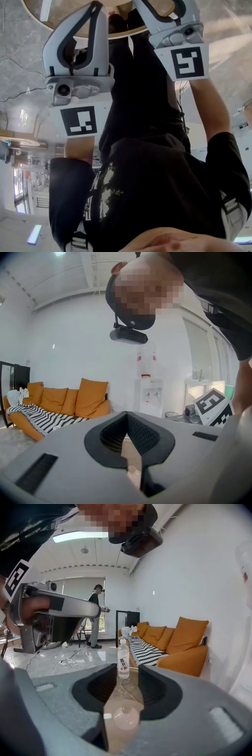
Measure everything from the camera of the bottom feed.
1. I'm wondering how far the spot at (153, 624) is from the bottle located at (122, 663). Use centimeters.
145.2 cm
2. distance from camera to the spot at (157, 653) (centimeters)?
89.6 cm
3. If you stretched a string from the spot at (147, 662) straight to the spot at (151, 580), how long would it be (centimeters)?
186.8 cm
4. Is it the bottle located at (122, 663) or the spot at (132, 574) that's farther from the camera?
the spot at (132, 574)
5. Estimate depth: the spot at (176, 610). Use centimeters.
103.2 cm
6. Pick the nearer of the spot at (153, 624) and the spot at (147, 662).
the spot at (147, 662)
7. Determine whether the spot at (151, 580) or the spot at (60, 660) is closer to the camera.
the spot at (60, 660)
8. What's the 3D distance the spot at (132, 574) to the spot at (60, 660) (centimeters)?
372.8 cm
